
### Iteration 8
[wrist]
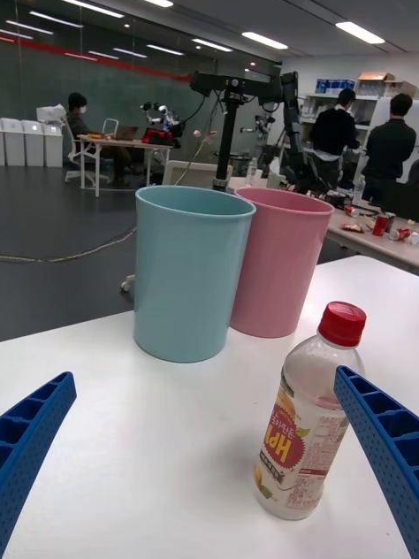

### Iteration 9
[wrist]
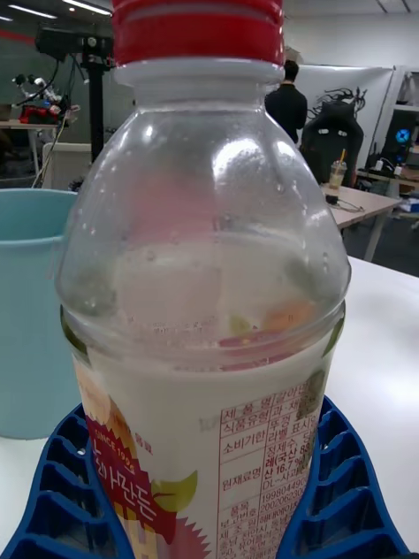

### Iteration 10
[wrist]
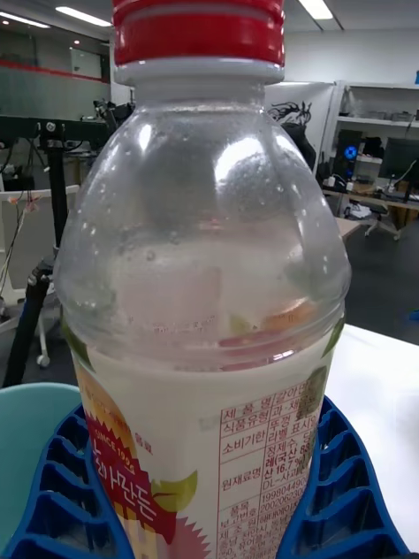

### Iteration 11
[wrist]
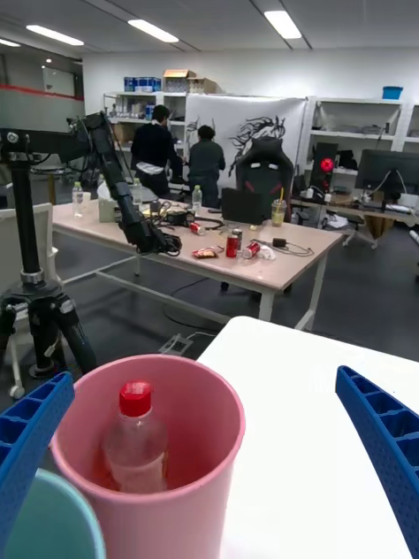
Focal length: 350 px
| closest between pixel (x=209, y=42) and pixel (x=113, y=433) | Pixel (x=113, y=433) |
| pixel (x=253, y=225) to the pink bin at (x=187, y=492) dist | 206 cm |
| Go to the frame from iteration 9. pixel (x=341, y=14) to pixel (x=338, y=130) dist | 431 cm |
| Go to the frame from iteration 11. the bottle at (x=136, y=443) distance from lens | 34 cm |
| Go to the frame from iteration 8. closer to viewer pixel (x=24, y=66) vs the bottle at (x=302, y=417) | The bottle at (x=302, y=417) |
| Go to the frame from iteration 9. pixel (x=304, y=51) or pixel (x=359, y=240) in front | Pixel (x=359, y=240) |
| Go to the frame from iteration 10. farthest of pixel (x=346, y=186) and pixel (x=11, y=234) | Pixel (x=346, y=186) |
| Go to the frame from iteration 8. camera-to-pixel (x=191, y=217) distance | 40 cm |
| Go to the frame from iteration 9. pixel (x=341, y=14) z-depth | 576 cm |
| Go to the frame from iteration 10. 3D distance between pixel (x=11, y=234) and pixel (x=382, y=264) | 352 cm |
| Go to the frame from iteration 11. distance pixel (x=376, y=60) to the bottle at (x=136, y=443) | 689 cm |
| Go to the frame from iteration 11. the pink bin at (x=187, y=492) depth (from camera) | 24 cm |
